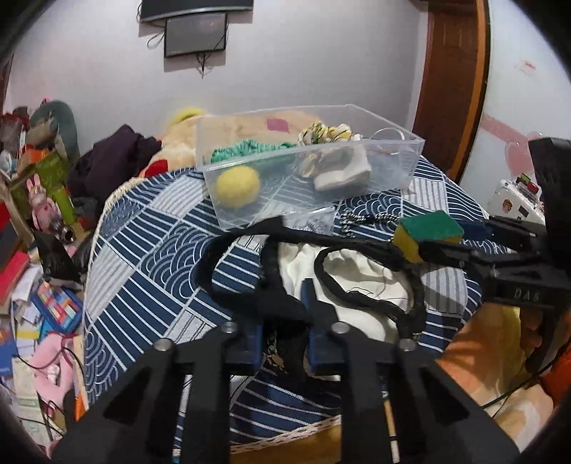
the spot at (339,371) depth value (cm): 6.6
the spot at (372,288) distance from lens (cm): 13.0
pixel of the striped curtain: no striped curtain in this image
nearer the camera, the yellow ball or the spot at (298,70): yellow ball
